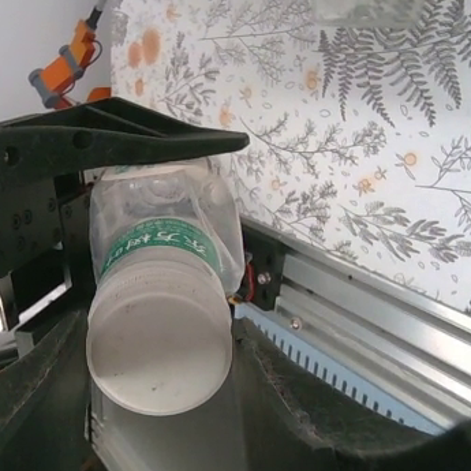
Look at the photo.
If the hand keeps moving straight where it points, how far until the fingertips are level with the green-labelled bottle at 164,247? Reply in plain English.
Moving straight along its axis, the tool tip reaches the level of the green-labelled bottle at 164,247 after 0.027 metres.

